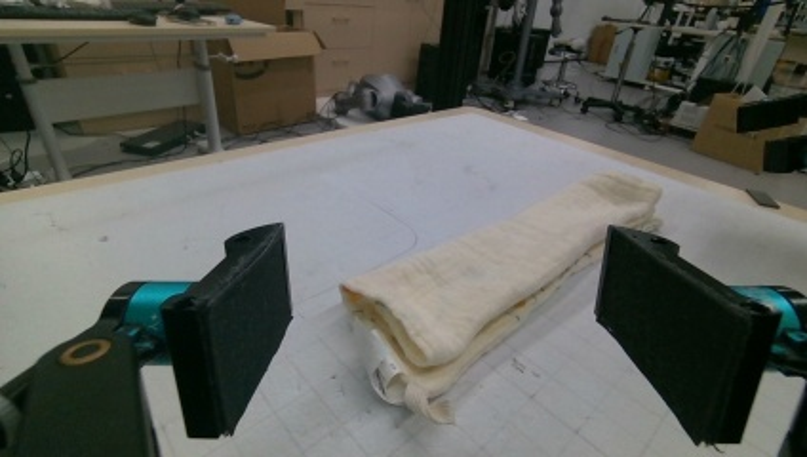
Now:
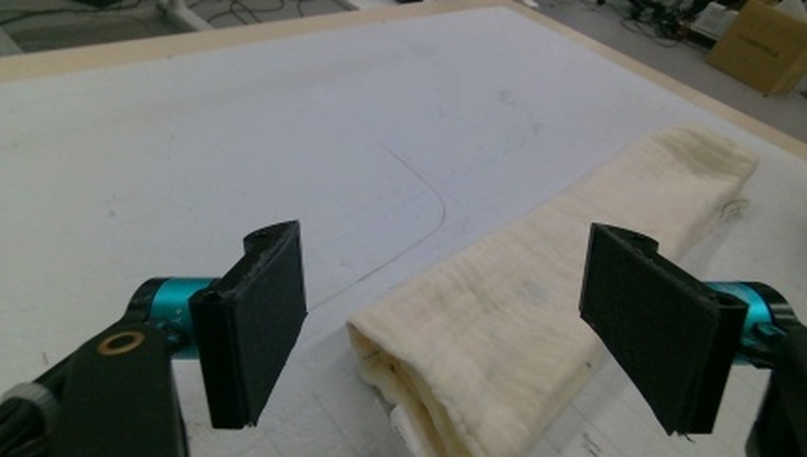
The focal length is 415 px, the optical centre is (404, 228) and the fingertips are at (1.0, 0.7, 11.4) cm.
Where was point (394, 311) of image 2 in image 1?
[373, 279]
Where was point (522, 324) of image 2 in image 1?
[464, 290]
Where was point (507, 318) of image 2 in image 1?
[453, 288]
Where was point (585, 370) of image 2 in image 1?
[513, 320]
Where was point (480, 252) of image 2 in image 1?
[436, 251]
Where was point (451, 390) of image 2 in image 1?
[410, 321]
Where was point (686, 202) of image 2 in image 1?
[601, 220]
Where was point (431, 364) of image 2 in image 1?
[397, 306]
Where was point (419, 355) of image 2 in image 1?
[390, 301]
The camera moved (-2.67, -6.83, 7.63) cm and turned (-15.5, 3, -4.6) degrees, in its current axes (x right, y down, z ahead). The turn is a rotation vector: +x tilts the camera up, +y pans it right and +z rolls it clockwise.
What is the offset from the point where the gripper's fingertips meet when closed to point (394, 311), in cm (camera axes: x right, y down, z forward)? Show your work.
Match in image 1: (373, 279)
Lens distortion: small
Without the rotation = (373, 279) rotated by (15.5, -3, 4.6) degrees = (351, 163)
Parallax in y = 163 - 311 = -148 px
Pixels from centre = 163 - 228 = -65 px
Depth = (focal length × move down - pixels from centre × move ahead) / parallax = (415 × (-6.83) - (-65) × 7.63) / (-148) = (-2834.45 - (-495.95)) / (-148) = -2338.5 / (-148) = 15.8 cm
Right of the camera = (x - centre x) × depth / focal length = (394 - 404) × 15.8 / 415 = -0.4 cm
Down from the camera = (y - centre y) × depth / focal length = (311 - 228) × 15.8 / 415 = 3.2 cm
From the fingertips = (right, down, depth) - fingertips = (-0.4, 3.2, 15.8) - (1.0, 0.7, 11.4) = (-1.4, 2.5, 4.4) cm
Is that point where the fingertips would close? no
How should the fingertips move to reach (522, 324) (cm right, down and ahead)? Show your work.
Match in image 1: (464, 290)
Lens distortion: small
Without the rotation = (464, 290) rotated by (15.5, -3, 4.6) degrees = (441, 181)
Parallax in y = 181 - 324 = -143 px
Pixels from centre = 181 - 228 = -47 px
Depth = (focal length × move down - pixels from centre × move ahead) / parallax = (415 × (-6.83) - (-47) × 7.63) / (-143) = (-2834.45 - (-358.61)) / (-143) = -2475.84 / (-143) = 17.3 cm
Right of the camera = (x - centre x) × depth / focal length = (522 - 404) × 17.3 / 415 = 4.9 cm
Down from the camera = (y - centre y) × depth / focal length = (324 - 228) × 17.3 / 415 = 4.0 cm
From the fingertips = (right, down, depth) - fingertips = (4.9, 4.0, 17.3) - (1.0, 0.7, 11.4) = (3.9, 3.3, 5.9) cm
Is that point where the fingertips would close? no
